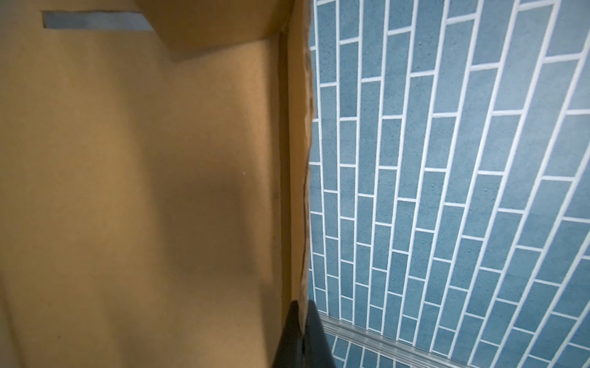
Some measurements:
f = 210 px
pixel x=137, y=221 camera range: 4 inches
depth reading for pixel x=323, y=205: 21 inches
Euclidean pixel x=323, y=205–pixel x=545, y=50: 17 inches
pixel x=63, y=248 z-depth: 4 inches
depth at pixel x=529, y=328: 17 inches
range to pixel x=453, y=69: 13 inches
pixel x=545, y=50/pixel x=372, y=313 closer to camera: pixel x=545, y=50
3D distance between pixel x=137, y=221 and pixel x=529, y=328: 27 inches
